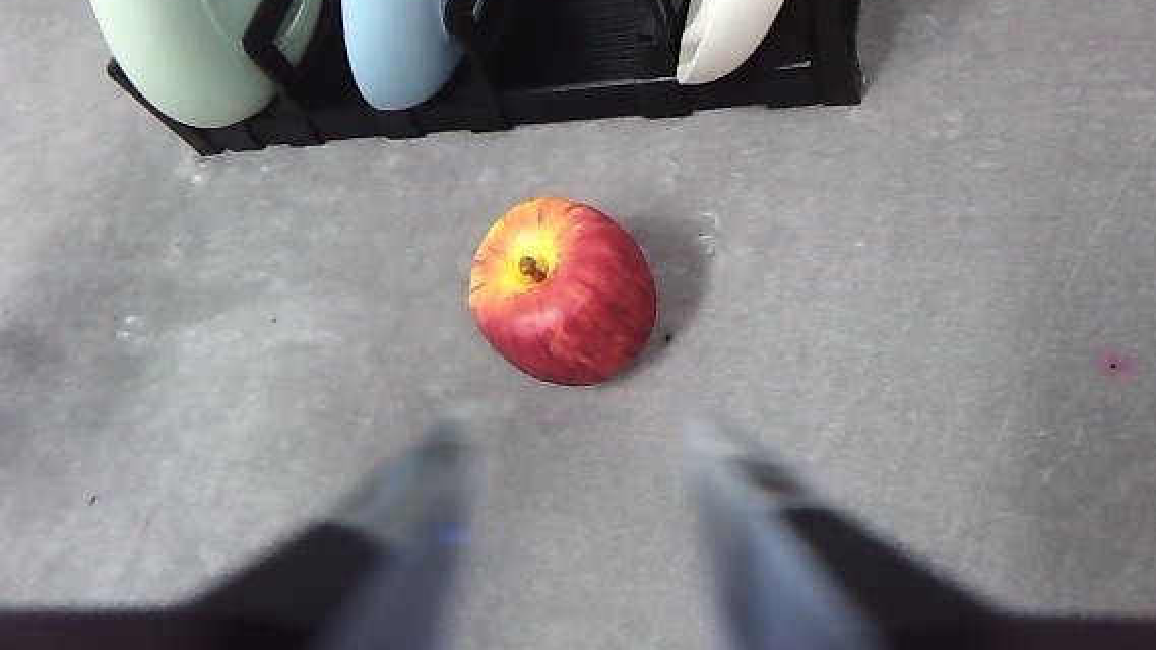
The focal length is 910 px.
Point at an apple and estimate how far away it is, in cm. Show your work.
Pixel: (561, 283)
Opposite edges: (494, 224), (631, 360)
Size in pixels = √((631 − 494)² + (360 − 224)²) = 193 px
Real size ≈ 7.6 cm
Depth = focal length × real size ÷ size in pixels = 910 × 7.6 ÷ 193 = 35.8 cm
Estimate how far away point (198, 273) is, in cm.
51.3
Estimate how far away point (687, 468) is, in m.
0.349
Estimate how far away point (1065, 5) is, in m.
0.390
